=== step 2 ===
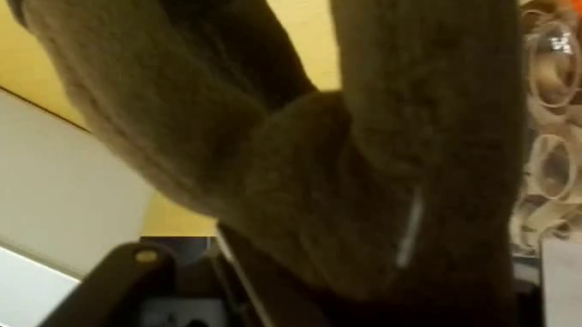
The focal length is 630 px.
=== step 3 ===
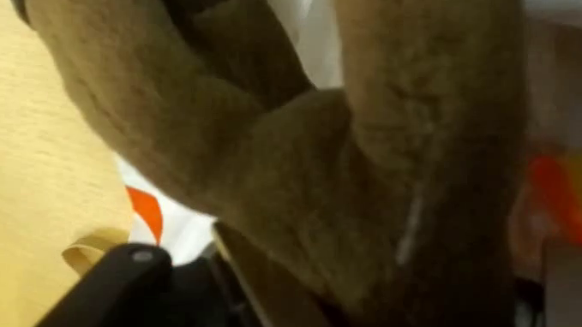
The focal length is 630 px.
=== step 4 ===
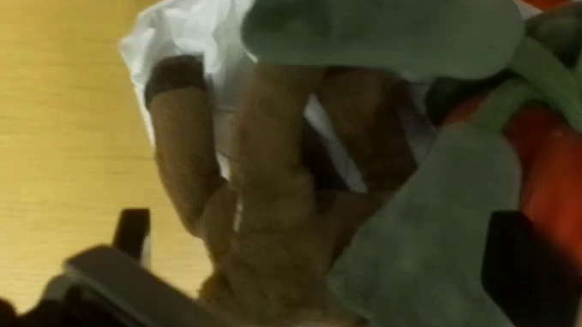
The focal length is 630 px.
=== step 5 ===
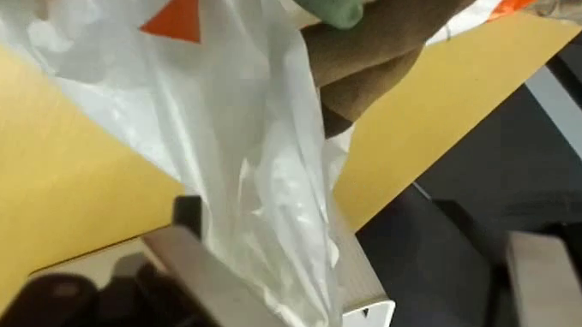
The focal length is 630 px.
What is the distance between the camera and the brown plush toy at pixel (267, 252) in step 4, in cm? 21.1
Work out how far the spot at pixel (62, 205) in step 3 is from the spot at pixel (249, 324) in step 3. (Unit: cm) 26.4
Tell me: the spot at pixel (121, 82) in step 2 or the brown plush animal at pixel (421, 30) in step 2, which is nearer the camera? brown plush animal at pixel (421, 30) in step 2
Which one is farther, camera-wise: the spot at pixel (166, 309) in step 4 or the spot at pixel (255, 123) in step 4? spot at pixel (255, 123) in step 4
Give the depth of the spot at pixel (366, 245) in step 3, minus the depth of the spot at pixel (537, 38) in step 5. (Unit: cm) -56.2
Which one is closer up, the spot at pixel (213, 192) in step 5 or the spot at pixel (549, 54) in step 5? spot at pixel (213, 192) in step 5
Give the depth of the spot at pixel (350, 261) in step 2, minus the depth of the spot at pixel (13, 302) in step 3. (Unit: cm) -28.4
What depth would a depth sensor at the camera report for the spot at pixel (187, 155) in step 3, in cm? 11.0
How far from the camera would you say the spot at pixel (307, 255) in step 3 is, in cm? 10.3
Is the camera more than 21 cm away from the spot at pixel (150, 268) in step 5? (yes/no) No.
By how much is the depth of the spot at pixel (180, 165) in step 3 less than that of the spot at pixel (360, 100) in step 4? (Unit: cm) 11.5
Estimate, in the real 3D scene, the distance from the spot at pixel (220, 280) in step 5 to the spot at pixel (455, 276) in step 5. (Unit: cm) 6.9
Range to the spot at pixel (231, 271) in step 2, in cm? 11.6
